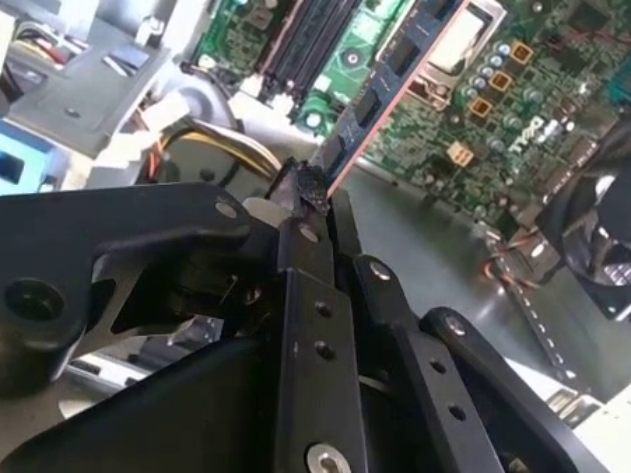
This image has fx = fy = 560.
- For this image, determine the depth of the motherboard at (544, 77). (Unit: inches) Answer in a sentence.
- Its depth is about 13.2 in.
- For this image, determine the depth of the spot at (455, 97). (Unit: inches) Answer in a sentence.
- Its depth is about 13.3 in.
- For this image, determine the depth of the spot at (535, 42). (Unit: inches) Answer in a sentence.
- Its depth is about 12.7 in.
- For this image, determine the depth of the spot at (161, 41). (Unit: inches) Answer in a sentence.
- Its depth is about 12.4 in.
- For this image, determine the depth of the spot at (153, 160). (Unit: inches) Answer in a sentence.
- Its depth is about 12.2 in.
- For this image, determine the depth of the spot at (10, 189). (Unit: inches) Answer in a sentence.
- Its depth is about 7.4 in.
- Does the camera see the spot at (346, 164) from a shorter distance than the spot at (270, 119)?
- yes
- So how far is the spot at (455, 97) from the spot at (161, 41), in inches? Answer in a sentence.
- I get 7.0 in.
